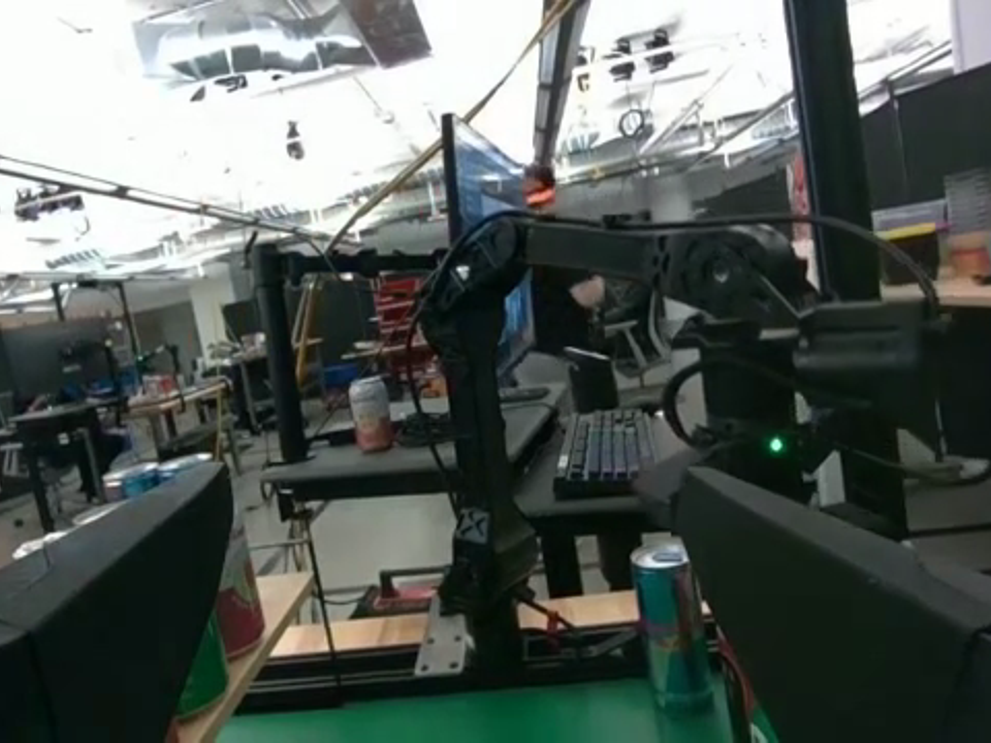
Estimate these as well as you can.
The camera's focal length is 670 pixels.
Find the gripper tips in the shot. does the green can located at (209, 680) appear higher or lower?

lower

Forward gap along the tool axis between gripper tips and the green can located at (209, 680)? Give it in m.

approximately 0.254 m

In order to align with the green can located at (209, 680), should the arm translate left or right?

left

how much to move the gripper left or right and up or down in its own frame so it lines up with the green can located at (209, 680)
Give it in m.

0.137 m to the left / 0.288 m down

